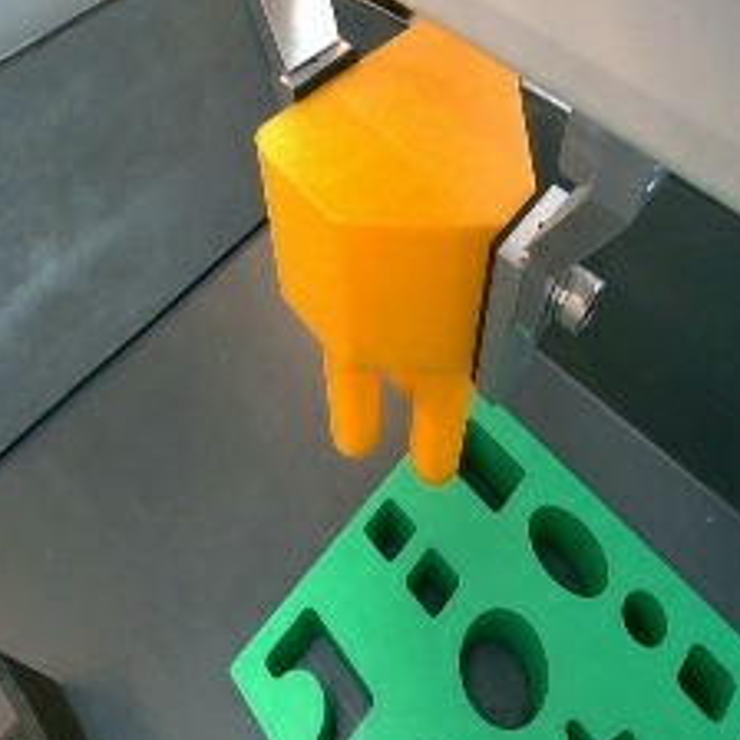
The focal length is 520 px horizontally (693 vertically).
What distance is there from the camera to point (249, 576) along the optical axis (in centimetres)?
38.9

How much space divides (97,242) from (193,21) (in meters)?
0.18

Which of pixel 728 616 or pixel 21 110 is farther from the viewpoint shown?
pixel 21 110

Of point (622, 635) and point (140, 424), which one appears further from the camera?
point (140, 424)

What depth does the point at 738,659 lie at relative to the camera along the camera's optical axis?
11.60 inches

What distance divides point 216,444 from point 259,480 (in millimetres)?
49

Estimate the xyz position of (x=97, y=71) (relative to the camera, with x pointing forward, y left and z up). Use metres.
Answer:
(0.453, 0.236, 0.194)

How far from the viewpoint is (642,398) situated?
0.40 metres

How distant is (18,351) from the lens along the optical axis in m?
0.45

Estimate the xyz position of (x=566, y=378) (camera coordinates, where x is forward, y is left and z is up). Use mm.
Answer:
(451, -174, -6)

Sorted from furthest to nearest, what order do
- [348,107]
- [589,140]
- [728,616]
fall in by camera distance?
[728,616], [348,107], [589,140]

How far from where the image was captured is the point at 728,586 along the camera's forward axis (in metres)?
0.36

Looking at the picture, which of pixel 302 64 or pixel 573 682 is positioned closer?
pixel 302 64

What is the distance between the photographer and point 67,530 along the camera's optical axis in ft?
1.37

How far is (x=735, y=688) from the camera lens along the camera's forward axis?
0.945 ft

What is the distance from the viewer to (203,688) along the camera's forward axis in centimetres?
35.5

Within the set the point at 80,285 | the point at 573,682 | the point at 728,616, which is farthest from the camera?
the point at 80,285

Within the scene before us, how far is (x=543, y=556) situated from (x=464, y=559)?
3.16 inches

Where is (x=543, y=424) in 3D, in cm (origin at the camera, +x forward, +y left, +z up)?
(43.2, -14.7, -3.5)

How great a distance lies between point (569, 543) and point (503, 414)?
0.272ft

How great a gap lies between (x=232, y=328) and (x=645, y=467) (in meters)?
0.38

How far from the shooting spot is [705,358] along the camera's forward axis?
346 millimetres

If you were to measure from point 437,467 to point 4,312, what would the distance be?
42.1 centimetres
